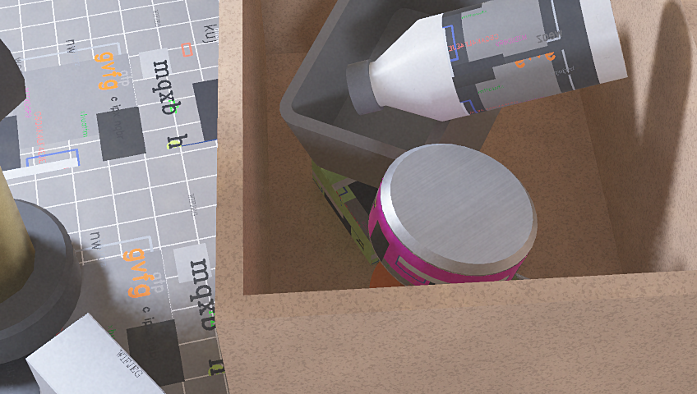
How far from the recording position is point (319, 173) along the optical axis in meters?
0.805

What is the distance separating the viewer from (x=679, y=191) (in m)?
0.644

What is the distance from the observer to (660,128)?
2.208ft

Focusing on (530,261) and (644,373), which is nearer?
(644,373)

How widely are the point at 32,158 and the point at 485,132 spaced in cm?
33.8

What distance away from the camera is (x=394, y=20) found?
2.585 ft

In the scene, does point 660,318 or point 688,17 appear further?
point 688,17

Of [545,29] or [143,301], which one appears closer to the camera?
[545,29]

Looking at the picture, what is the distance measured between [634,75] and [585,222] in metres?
0.125

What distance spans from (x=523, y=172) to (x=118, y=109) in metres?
0.305

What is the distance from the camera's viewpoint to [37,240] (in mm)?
761

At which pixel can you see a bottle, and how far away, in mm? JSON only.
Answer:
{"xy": [491, 58], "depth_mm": 620}

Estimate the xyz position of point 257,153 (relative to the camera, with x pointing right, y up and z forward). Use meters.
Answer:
(-0.055, 0.026, 0.699)

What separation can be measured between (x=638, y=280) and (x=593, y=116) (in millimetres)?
333

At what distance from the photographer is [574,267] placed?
2.560ft

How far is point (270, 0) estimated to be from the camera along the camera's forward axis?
85.6 centimetres

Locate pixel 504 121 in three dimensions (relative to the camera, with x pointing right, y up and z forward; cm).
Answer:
(11.5, 5.6, 85.7)

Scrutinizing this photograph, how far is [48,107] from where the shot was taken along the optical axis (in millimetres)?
876
